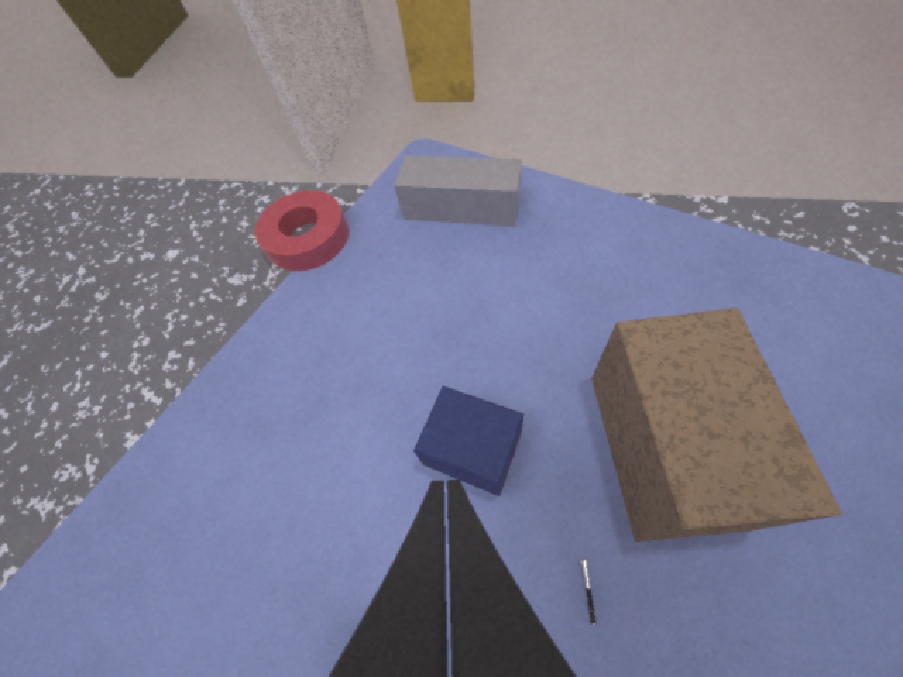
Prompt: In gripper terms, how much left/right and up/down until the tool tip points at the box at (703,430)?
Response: Right: 10.5 cm / up: 0.8 cm.

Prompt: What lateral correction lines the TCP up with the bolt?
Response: Right: 6.9 cm.

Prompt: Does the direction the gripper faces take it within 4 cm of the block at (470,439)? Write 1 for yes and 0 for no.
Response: 1

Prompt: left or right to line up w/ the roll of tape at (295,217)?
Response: Left.

